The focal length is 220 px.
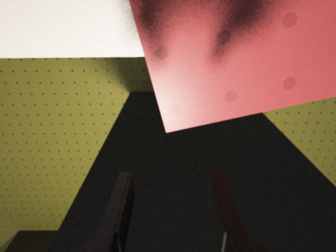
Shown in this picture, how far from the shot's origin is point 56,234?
36.5 cm

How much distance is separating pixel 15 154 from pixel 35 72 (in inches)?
21.05

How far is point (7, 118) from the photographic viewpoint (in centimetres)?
114.8

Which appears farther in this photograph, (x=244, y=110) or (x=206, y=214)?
(x=206, y=214)

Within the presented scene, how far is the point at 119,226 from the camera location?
0.280 feet

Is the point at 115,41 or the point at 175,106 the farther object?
the point at 175,106

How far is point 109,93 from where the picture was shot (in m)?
1.085

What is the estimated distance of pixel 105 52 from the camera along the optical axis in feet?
0.630

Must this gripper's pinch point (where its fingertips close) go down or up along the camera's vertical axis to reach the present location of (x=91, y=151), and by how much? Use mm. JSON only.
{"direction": "down", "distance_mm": 117}

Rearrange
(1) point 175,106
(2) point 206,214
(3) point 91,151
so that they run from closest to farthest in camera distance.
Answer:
1. (1) point 175,106
2. (2) point 206,214
3. (3) point 91,151

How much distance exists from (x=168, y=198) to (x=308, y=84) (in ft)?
1.069

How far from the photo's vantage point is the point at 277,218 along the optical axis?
391 mm

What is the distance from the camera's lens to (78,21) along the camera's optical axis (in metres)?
0.181

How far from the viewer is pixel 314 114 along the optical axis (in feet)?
3.703

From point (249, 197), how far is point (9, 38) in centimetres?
45.0

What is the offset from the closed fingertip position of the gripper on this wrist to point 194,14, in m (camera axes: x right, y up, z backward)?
(0.020, 0.124, -0.060)

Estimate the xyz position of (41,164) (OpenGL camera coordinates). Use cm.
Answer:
(-74.9, -22.9, -128.2)

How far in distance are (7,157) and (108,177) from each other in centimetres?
110.9

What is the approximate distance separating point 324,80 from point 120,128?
60.0cm

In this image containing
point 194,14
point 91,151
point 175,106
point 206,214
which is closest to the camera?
point 194,14

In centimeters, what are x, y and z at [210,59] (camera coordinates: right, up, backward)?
(3.8, 6.0, -19.4)

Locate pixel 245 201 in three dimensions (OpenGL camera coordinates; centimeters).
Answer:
(15.3, -14.9, -42.8)

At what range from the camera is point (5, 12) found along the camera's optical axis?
0.179m

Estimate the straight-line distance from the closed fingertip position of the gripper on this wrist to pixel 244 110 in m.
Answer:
0.132

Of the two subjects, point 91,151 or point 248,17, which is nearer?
point 248,17

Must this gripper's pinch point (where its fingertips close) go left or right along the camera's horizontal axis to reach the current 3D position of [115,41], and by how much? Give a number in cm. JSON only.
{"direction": "left", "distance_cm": 4.7}

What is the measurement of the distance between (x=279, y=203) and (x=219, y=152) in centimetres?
19.3
